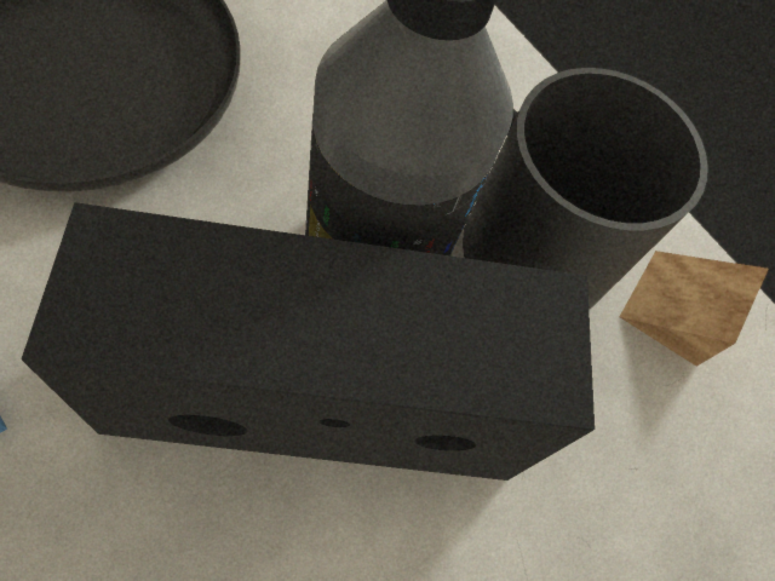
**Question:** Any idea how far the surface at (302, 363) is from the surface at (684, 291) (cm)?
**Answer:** 20.9 cm

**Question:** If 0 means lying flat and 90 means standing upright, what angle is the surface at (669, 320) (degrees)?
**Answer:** 36 degrees

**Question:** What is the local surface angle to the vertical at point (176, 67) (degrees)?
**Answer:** 90 degrees

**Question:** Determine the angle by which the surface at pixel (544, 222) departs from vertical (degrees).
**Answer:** 0 degrees

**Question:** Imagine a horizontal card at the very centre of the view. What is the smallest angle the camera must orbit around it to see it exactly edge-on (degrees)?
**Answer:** 64 degrees

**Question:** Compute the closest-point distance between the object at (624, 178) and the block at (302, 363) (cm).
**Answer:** 2.4 cm

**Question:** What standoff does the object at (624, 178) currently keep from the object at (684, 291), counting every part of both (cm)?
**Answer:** 1.2 cm

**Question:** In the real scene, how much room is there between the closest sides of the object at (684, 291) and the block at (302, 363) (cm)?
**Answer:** 6.3 cm

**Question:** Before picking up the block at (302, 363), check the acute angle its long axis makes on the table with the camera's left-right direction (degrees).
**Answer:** 5 degrees

